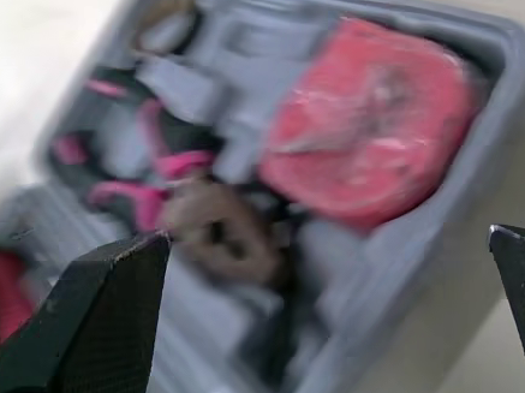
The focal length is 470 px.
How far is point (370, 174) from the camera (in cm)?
12.3
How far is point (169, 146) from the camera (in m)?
0.182
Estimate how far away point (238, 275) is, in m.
0.147
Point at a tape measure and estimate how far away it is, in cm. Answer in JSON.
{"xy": [367, 136], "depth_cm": 12.8}
